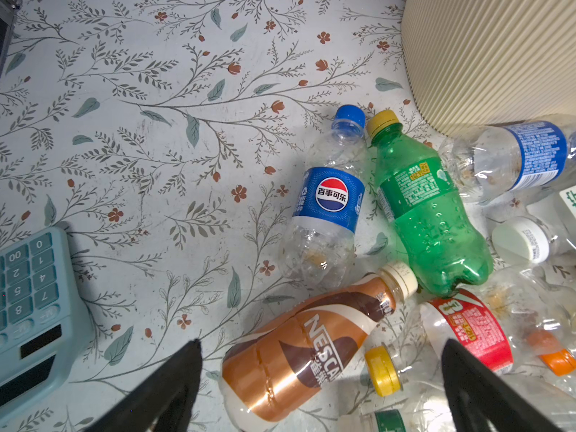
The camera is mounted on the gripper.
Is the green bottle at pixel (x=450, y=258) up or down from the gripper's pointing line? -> down
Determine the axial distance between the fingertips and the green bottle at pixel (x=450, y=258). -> roughly 8.8 centimetres
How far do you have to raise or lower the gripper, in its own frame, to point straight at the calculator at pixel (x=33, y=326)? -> 7.9 centimetres down
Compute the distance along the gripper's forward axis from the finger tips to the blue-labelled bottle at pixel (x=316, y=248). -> roughly 8.9 centimetres
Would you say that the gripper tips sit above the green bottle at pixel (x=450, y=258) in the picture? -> no
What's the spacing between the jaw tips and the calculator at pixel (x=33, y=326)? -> roughly 26.4 centimetres
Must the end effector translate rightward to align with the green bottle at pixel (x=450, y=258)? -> yes
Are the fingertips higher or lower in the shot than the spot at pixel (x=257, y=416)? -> higher
